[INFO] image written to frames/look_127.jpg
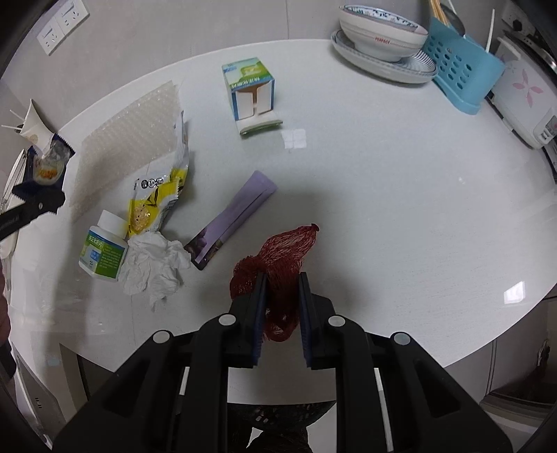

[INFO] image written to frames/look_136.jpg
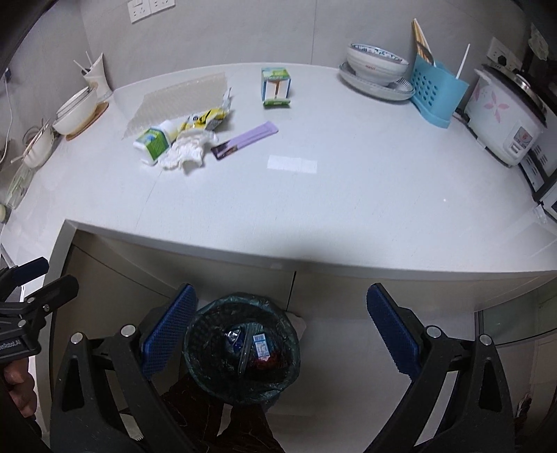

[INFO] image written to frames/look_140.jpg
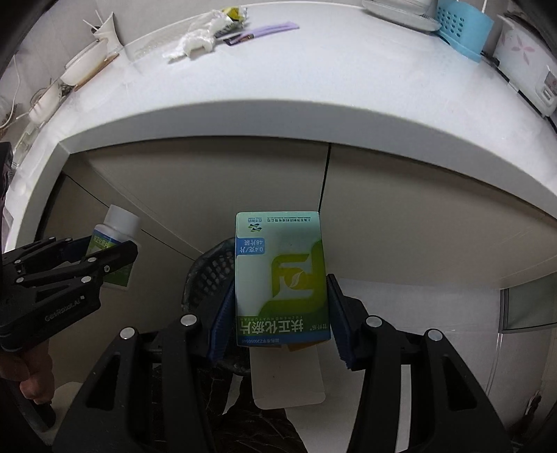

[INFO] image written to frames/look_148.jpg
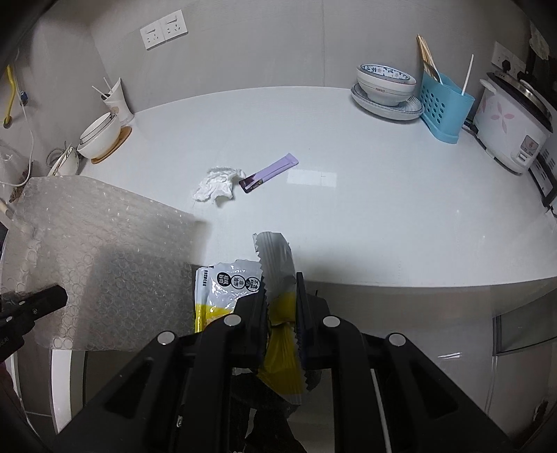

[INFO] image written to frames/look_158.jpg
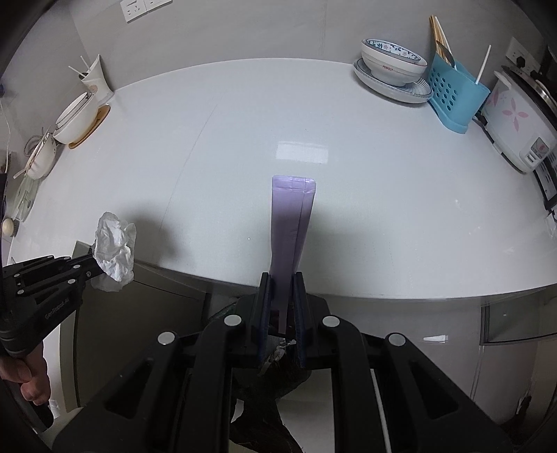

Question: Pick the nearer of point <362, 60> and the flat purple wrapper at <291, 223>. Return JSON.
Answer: {"estimate": "flat purple wrapper at <291, 223>"}

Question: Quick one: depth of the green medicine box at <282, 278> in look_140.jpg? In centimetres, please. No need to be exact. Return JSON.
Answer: {"estimate_cm": 11}

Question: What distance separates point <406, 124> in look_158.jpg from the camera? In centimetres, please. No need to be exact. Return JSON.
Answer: {"estimate_cm": 32}

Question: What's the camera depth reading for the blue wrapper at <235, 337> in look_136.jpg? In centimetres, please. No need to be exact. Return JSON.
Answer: {"estimate_cm": 63}

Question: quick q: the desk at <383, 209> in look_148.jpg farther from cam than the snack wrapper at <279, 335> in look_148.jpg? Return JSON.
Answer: {"estimate": true}

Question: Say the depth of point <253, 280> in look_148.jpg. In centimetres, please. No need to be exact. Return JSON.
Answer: {"estimate_cm": 13}

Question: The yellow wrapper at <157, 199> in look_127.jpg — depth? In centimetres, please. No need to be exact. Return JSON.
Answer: {"estimate_cm": 16}

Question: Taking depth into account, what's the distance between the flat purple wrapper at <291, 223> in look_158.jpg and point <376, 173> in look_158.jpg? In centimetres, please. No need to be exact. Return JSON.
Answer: {"estimate_cm": 21}

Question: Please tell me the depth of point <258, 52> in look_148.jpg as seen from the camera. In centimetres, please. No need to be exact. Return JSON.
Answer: {"estimate_cm": 44}

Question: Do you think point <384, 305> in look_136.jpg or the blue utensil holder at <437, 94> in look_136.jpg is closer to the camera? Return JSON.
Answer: {"estimate": "point <384, 305> in look_136.jpg"}

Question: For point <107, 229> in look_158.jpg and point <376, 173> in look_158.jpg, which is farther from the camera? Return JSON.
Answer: {"estimate": "point <376, 173> in look_158.jpg"}

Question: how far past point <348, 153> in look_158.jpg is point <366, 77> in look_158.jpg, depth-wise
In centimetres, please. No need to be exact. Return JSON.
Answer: {"estimate_cm": 4}

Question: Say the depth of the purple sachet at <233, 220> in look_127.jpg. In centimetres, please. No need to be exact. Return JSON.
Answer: {"estimate_cm": 18}

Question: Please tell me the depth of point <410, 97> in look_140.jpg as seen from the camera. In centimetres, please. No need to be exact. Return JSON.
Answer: {"estimate_cm": 12}

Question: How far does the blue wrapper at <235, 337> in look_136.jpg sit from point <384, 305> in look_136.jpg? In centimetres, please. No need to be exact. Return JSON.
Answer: {"estimate_cm": 66}

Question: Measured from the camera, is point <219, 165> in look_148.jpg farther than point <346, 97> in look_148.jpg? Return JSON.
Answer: {"estimate": false}

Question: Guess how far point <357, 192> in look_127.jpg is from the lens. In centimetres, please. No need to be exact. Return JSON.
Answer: {"estimate_cm": 19}

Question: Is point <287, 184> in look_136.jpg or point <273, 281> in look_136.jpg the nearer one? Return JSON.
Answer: {"estimate": "point <287, 184> in look_136.jpg"}

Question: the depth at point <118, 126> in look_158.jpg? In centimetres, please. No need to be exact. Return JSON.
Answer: {"estimate_cm": 36}

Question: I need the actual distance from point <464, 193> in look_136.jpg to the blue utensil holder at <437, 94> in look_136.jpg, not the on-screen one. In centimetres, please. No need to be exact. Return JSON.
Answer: {"estimate_cm": 23}

